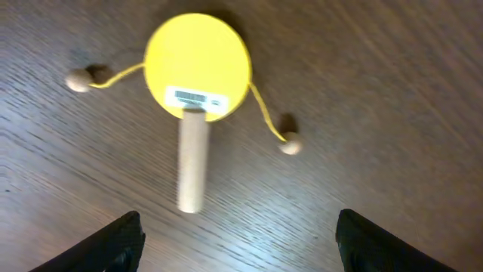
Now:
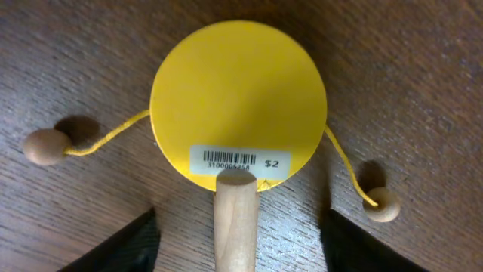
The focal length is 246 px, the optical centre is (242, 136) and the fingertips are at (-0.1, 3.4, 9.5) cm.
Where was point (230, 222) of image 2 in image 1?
[188, 138]
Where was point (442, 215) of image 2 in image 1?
[336, 159]
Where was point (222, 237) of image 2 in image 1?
[183, 148]
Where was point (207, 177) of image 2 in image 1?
[176, 108]
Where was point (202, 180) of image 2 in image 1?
[173, 109]
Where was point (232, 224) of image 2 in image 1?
[190, 139]
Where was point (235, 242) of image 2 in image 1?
[191, 153]
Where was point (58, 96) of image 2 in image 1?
[89, 50]
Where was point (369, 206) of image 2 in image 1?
[280, 142]
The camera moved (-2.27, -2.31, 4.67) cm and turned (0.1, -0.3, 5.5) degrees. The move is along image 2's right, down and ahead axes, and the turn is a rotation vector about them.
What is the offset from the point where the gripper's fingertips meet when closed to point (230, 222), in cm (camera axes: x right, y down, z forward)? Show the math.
Match in image 1: (188, 138)
Lens distortion: small
Without the rotation = (188, 138) rotated by (-0.1, 0.3, -5.5) degrees = (190, 144)
Shift in y = 144 − 222 = -78 px
Pixels from centre = 144 − 136 = 8 px
Depth = (focal length × move down − pixels from centre × move ahead) ÷ shift = (246 × (-2.31) − 8 × 4.67) ÷ (-78) = (-568.26 − 37.36) ÷ (-78) = -605.62 ÷ (-78) = 7.8 cm
Right of the camera = (x − centre x) × depth ÷ focal length = (230 − 242) × 7.8 ÷ 246 = -0.4 cm
Down from the camera = (y − centre y) × depth ÷ focal length = (222 − 136) × 7.8 ÷ 246 = 2.7 cm
From the fingertips = (right, down, depth) − fingertips = (-0.4, 2.7, 7.8) − (-0.1, 3.4, 9.5) = (-0.3, -0.7, -1.7) cm
Between the fingers? maybe
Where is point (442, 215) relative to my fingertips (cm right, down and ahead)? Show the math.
Match in image 1: (336, 159)
Lens distortion: small
Without the rotation = (336, 159) rotated by (-0.1, 0.3, -5.5) degrees = (339, 150)
Shift in x = 339 − 442 = -103 px
Pixels from centre = 339 − 242 = 97 px
Depth = (focal length × move right − pixels from centre × move ahead) ÷ shift = (246 × (-2.27) − 97 × 4.67) ÷ (-103) = (-558.42 − 452.99) ÷ (-103) = -1011.41 ÷ (-103) = 9.8 cm
Right of the camera = (x − centre x) × depth ÷ focal length = (442 − 242) × 9.8 ÷ 246 = 8.0 cm
Down from the camera = (y − centre y) × depth ÷ focal length = (215 − 136) × 9.8 ÷ 246 = 3.1 cm
From the fingertips = (right, down, depth) − fingertips = (8.0, 3.1, 9.8) − (-0.1, 3.4, 9.5) = (8.1, -0.3, 0.3) cm
Between the fingers? no
